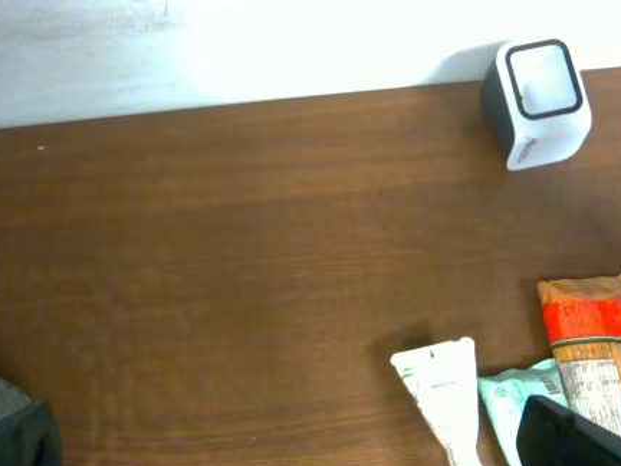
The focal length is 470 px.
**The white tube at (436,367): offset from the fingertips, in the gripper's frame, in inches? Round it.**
The TCP reaches the white tube at (436,367) after a tool-frame translation of 5 in right, 8 in down and 11 in forward.

